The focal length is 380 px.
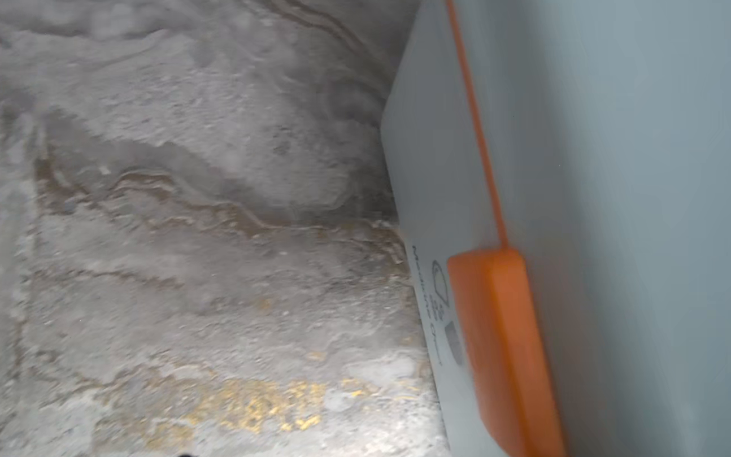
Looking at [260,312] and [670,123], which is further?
[260,312]

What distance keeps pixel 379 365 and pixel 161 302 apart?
0.403 feet

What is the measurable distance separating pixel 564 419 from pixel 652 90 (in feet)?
0.191

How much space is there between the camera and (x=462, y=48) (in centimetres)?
9.2

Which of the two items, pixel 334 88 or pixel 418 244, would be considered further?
pixel 334 88

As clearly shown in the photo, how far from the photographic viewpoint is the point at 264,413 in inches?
7.94

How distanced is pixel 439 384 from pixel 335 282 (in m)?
0.076

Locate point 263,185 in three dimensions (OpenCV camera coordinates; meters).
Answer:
(-0.057, -0.022, 0.214)

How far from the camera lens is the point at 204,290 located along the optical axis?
205 millimetres

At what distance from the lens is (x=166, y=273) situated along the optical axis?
0.668 ft

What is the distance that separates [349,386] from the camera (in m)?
0.208

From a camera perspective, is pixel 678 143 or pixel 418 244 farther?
pixel 418 244

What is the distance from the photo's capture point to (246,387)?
20.2cm

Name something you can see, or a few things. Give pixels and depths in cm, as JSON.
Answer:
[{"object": "orange latch", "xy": [503, 352], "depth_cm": 7.8}]

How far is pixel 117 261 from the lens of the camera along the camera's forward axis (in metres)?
0.202

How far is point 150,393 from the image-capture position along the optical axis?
0.197 metres

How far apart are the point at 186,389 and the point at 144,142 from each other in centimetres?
12.7

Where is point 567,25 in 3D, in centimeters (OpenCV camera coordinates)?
(3.3, -3.0, 6.4)
